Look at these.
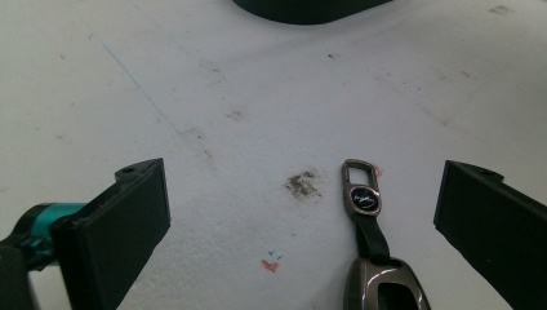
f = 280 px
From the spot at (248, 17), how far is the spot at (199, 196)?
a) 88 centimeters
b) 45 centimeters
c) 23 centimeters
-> c
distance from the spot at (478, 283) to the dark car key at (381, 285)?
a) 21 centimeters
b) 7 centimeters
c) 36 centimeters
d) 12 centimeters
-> b
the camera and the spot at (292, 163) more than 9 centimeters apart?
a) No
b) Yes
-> b
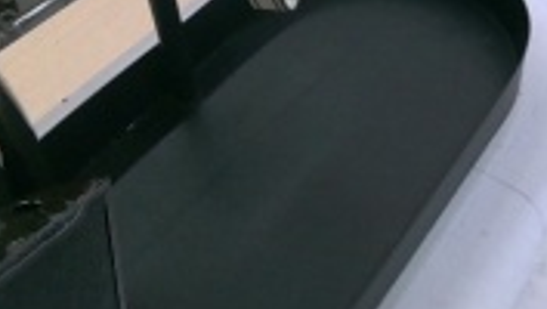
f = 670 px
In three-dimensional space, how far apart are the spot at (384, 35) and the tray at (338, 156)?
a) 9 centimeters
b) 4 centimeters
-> a
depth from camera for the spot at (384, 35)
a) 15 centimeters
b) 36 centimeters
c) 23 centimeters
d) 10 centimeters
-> b
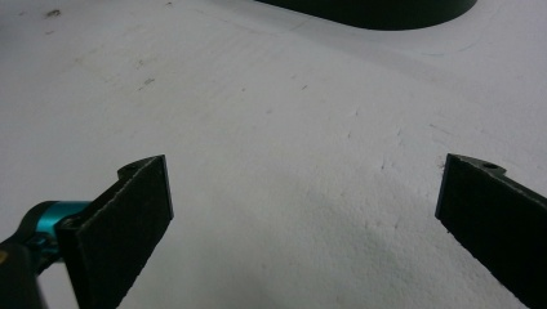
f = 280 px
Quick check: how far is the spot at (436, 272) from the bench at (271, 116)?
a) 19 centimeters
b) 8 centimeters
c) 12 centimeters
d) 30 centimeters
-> c
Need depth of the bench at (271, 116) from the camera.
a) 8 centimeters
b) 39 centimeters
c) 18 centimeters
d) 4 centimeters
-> c
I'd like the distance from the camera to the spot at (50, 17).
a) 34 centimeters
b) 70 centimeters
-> a
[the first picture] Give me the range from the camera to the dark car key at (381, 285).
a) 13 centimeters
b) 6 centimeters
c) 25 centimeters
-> a
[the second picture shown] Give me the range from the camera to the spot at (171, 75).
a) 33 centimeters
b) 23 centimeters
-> a
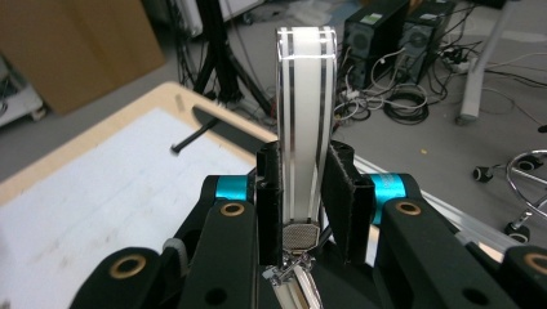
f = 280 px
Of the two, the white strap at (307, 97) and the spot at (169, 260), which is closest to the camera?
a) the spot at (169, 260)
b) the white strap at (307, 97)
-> a
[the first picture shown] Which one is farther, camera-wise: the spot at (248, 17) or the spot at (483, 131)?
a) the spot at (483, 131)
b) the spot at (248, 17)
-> b
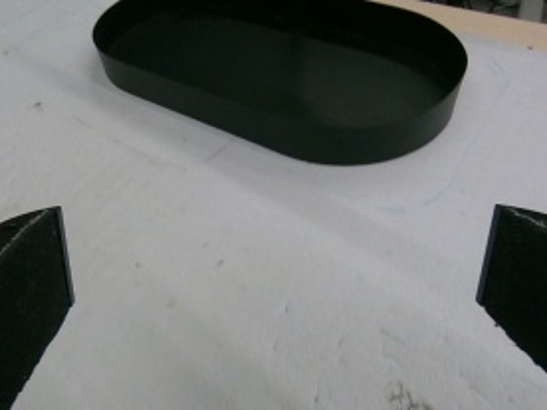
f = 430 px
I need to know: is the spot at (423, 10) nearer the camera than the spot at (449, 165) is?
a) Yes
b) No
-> b
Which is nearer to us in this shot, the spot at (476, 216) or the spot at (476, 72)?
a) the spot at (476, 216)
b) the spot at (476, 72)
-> a
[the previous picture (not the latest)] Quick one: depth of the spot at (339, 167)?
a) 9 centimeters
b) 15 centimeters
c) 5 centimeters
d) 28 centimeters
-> a
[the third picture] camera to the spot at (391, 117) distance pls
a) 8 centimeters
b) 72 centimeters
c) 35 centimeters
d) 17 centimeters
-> d
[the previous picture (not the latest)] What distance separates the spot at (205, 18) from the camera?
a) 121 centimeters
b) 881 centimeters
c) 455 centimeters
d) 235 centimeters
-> a
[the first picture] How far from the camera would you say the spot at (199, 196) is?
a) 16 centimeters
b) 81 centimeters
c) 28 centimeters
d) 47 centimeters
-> a
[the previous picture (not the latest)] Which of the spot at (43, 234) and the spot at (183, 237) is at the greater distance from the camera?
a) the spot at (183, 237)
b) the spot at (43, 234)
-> b
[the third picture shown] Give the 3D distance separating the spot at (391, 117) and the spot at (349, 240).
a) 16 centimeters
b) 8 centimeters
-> b
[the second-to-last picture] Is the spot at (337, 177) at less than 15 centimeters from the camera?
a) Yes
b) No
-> a
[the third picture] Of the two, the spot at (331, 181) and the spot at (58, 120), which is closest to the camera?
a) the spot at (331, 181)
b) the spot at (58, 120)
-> a
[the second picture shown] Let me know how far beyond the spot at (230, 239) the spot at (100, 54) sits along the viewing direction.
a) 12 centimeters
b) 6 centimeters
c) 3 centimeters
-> a
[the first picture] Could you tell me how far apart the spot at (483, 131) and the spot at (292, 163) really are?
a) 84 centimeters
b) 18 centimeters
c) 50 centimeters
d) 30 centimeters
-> b
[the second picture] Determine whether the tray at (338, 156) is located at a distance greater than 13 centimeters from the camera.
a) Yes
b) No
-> a
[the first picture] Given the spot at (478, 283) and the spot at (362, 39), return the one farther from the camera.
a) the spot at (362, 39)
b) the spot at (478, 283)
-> a
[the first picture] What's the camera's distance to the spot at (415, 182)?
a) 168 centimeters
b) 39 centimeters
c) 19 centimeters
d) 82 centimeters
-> c
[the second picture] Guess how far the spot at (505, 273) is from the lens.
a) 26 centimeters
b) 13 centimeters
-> a
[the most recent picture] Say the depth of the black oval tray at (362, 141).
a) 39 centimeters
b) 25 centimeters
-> b
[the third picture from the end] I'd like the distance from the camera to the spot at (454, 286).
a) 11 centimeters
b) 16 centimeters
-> a
